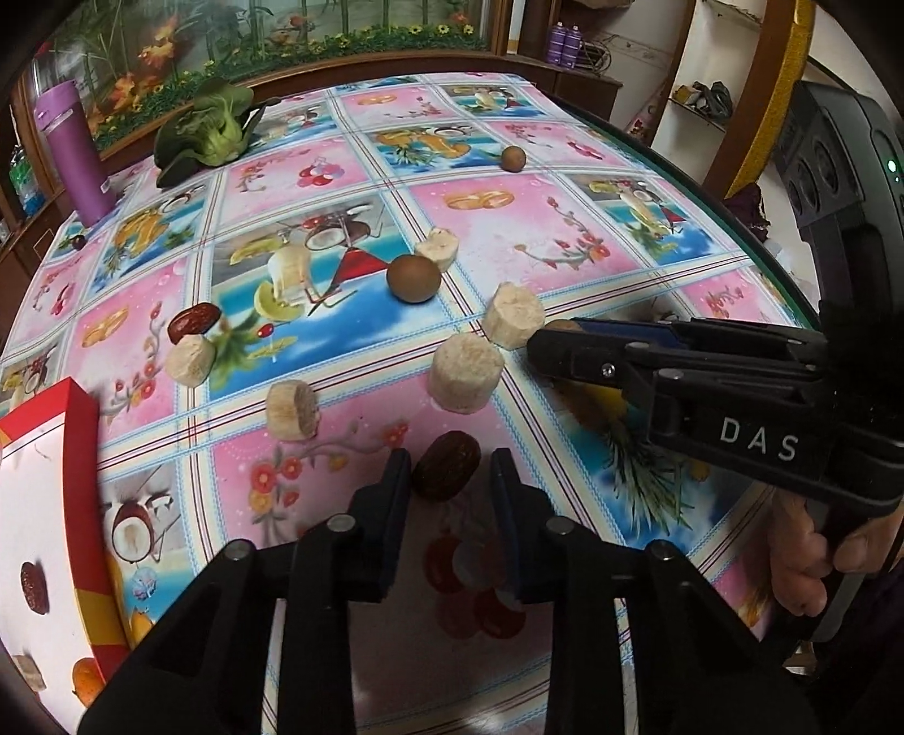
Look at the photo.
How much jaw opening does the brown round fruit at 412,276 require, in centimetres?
It's about 2.6 centimetres across.

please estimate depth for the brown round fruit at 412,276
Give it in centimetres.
Its depth is about 15.5 centimetres.

